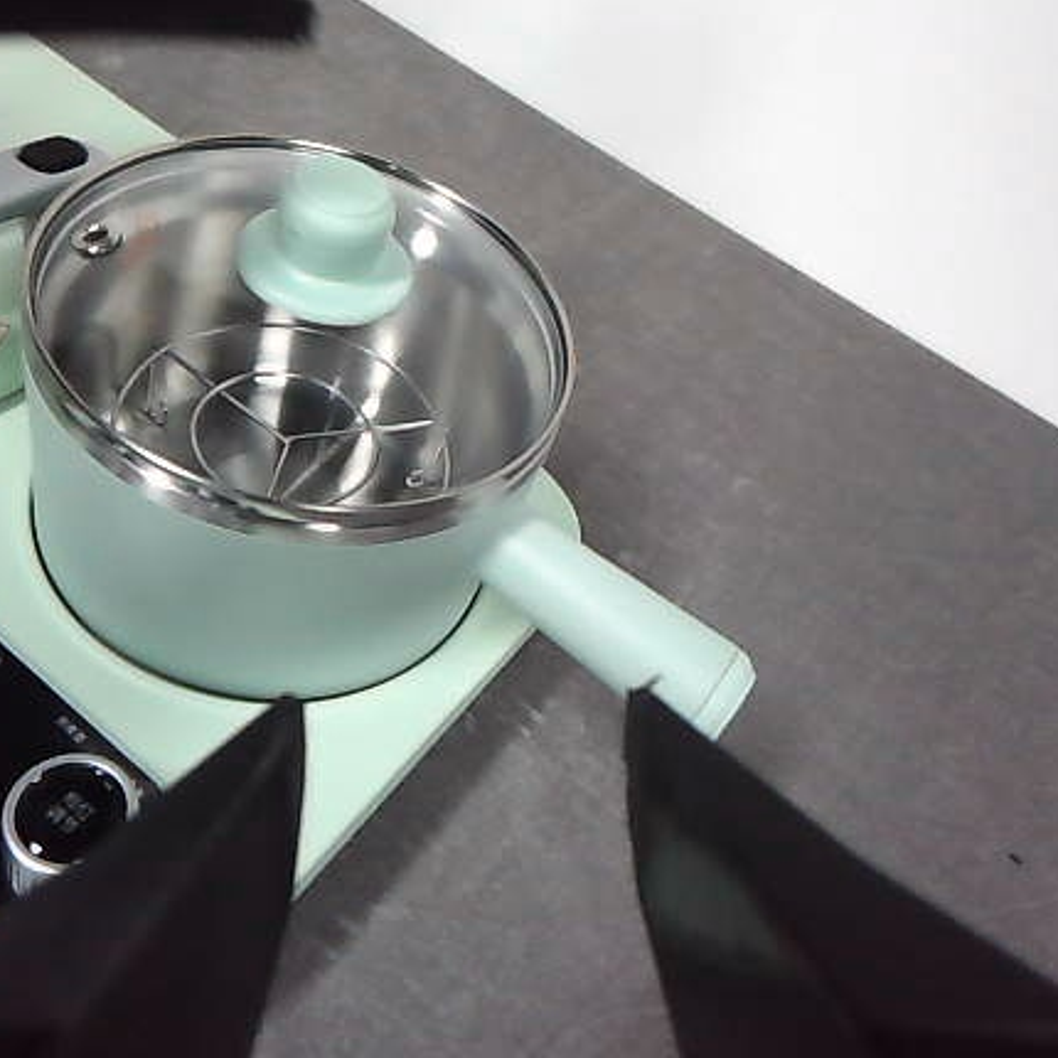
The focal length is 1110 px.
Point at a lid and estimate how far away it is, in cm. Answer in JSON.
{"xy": [385, 301], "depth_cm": 30.1}
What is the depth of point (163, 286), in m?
0.349
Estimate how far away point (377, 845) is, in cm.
37.2
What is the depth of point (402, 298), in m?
0.306
